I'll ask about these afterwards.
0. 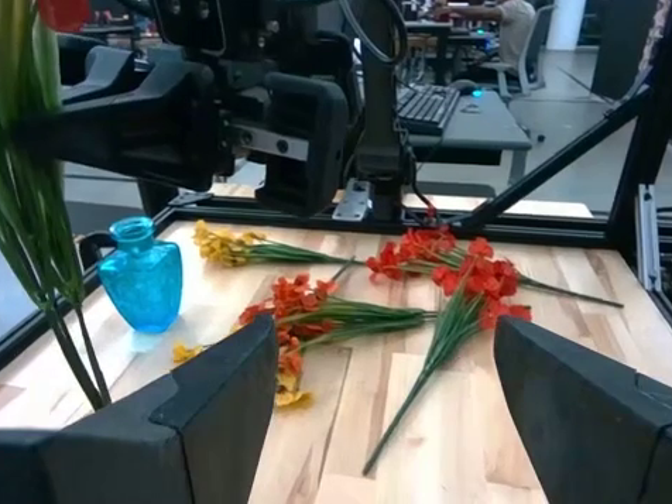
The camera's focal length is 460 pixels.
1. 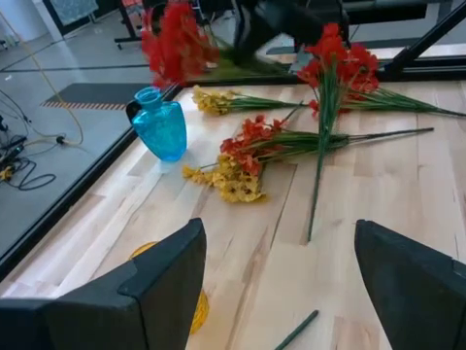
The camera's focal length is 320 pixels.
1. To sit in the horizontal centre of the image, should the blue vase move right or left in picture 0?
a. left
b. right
b. right
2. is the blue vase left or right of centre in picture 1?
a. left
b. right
a. left
